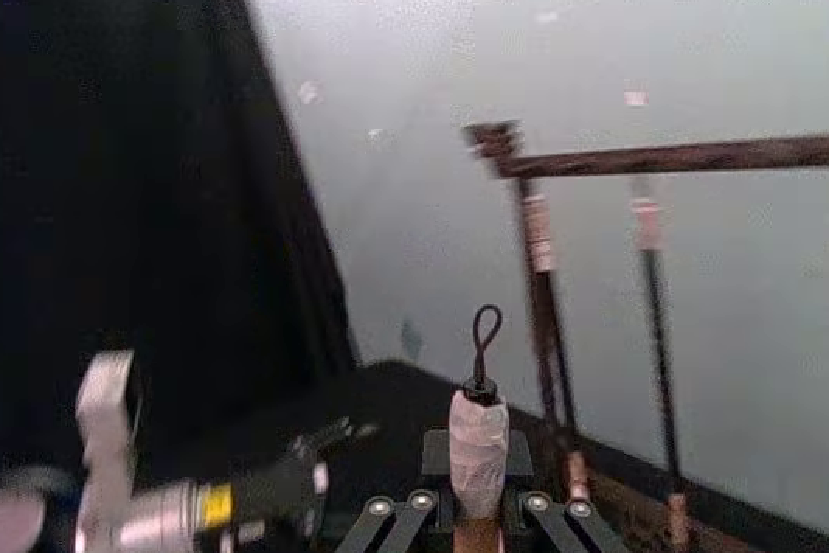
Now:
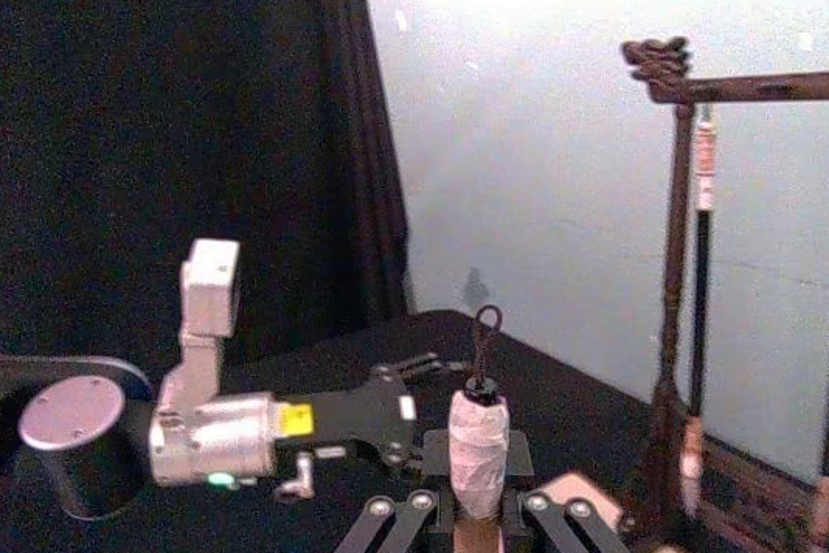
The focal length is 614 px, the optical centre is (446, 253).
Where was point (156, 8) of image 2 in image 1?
[66, 110]
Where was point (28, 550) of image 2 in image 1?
out of view
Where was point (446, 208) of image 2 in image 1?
[373, 263]
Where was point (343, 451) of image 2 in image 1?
[263, 528]
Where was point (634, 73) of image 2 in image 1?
[478, 152]
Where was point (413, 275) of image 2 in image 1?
[355, 328]
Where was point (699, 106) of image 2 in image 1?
[528, 181]
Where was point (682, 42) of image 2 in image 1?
[505, 126]
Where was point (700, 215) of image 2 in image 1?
[542, 275]
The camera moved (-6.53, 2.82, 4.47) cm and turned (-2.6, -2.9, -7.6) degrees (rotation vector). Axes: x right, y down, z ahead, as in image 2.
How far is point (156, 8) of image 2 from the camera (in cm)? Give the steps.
In image 1: (66, 110)
Lens distortion: small
Without the rotation = (66, 110) rotated by (2.6, 2.9, 7.6) degrees = (126, 38)
Shift in x = 126 - 156 = -30 px
Pixels from centre = 126 - 446 = -320 px
Depth = (focal length × move right - pixels from centre × move ahead) / shift = (614 × (-6.53) - (-320) × 4.47) / (-30) = (-4009.42 - (-1430.4)) / (-30) = -2579.02 / (-30) = 86.0 cm
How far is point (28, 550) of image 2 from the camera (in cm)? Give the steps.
In image 1: out of view, so can't triangulate
Estimated depth ≈ 53.8 cm
